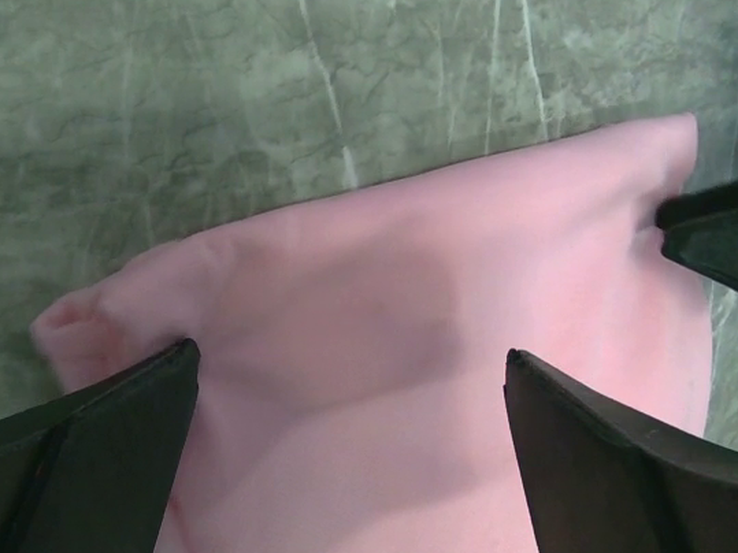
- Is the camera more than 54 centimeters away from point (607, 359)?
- nope
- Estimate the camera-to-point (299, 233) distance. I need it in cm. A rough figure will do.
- 16 centimeters
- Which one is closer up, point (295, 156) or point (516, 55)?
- point (295, 156)
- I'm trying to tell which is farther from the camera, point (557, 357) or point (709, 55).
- point (709, 55)
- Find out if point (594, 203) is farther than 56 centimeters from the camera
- nope
